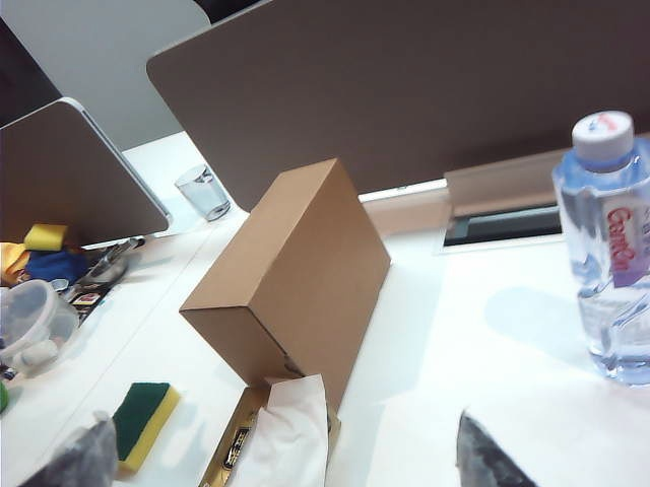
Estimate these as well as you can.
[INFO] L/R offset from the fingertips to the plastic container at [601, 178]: 17cm right
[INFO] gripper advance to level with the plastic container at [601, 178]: 20cm
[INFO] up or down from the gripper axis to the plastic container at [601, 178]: down
